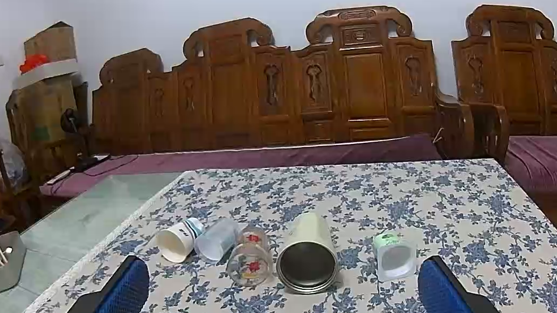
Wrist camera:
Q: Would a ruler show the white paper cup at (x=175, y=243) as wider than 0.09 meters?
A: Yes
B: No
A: B
